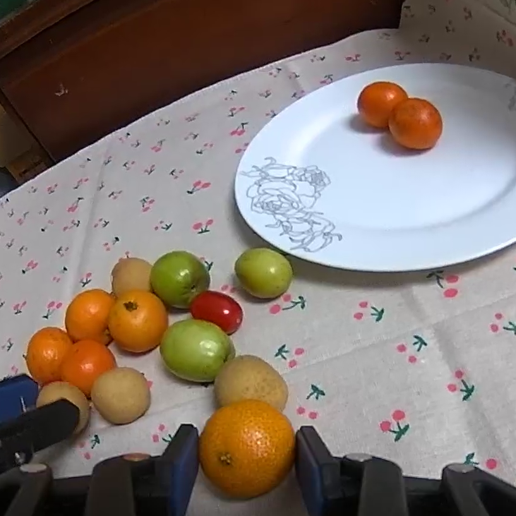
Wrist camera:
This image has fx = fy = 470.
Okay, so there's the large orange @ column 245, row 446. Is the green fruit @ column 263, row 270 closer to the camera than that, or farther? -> farther
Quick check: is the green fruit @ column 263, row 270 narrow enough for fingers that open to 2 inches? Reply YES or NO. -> YES
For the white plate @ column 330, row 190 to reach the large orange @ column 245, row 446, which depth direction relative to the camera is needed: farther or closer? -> closer
